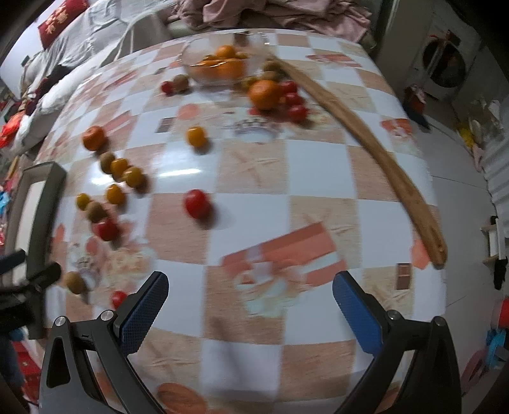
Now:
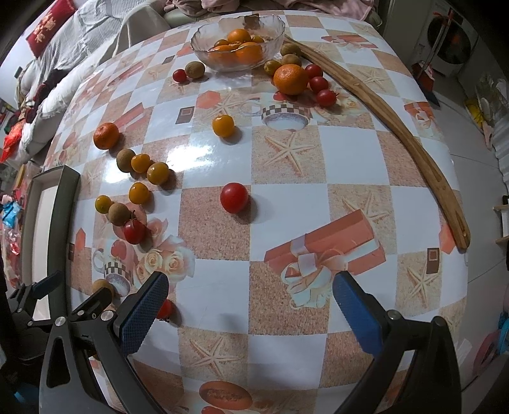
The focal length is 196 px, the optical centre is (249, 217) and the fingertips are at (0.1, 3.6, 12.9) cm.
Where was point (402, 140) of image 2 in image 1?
[374, 155]
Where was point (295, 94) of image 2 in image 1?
[267, 108]
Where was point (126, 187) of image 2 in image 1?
[105, 187]
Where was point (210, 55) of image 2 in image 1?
[195, 69]
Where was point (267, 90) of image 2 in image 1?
[243, 105]
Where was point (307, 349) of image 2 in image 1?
[261, 360]
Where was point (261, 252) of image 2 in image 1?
[218, 257]
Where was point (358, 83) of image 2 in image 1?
[333, 99]
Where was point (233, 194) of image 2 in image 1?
[194, 200]
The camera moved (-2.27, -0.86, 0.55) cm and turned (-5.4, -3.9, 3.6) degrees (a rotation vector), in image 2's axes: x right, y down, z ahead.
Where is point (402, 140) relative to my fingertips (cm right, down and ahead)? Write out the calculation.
In image 1: (374, 155)
Lens distortion: too large to triangulate
Estimated depth ≈ 14.6 cm
Right of the camera ≈ 16.0 cm
Down from the camera ≈ -8.0 cm
Offset = (right, down, depth) − fingertips = (16.0, -8.0, 14.6) − (0.1, 3.6, 12.9) = (15.9, -11.6, 1.7) cm
Would closing now pinch that exact spot? no
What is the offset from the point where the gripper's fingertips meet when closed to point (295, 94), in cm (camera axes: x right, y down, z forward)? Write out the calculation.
In image 1: (267, 108)
Lens distortion: too large to triangulate
Estimated depth ≈ 17.0 cm
Right of the camera ≈ 4.7 cm
Down from the camera ≈ -12.7 cm
Offset = (right, down, depth) − fingertips = (4.7, -12.7, 17.0) − (0.1, 3.6, 12.9) = (4.6, -16.3, 4.1) cm
Would closing now pinch that exact spot? no
